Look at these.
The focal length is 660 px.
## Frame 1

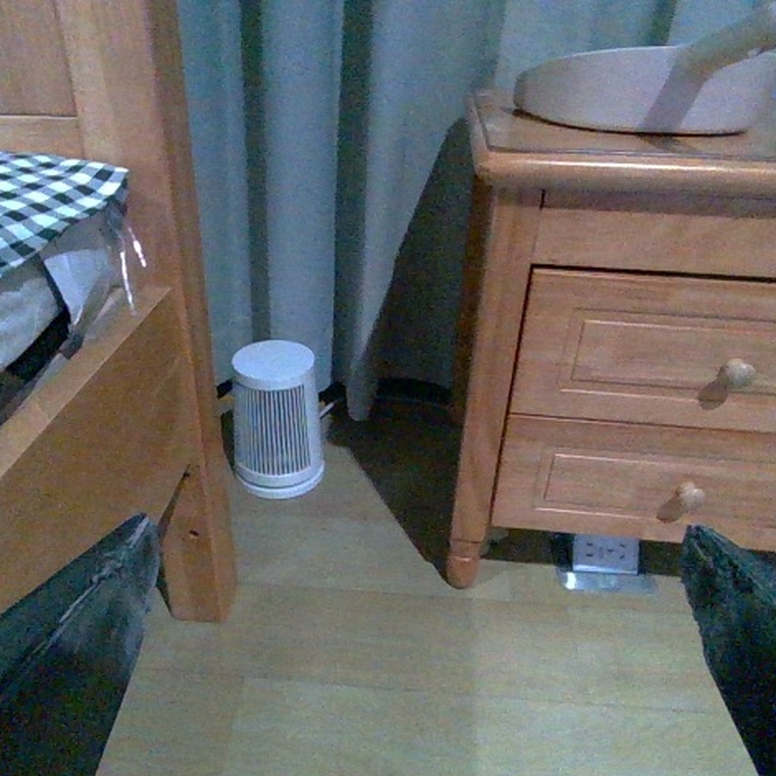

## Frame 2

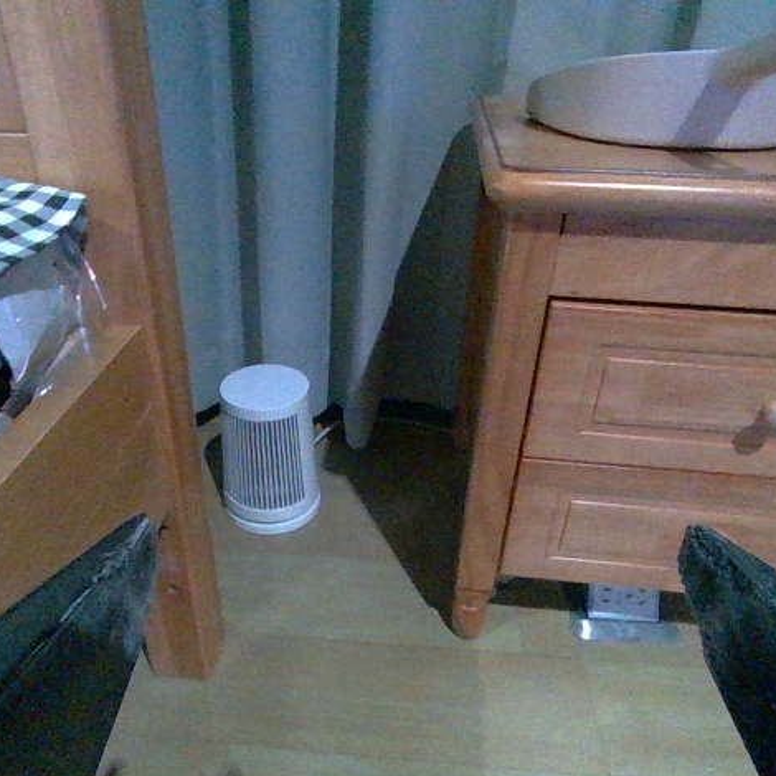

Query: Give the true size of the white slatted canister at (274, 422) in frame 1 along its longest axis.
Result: 221 mm
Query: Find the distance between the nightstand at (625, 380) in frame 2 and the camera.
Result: 491 mm
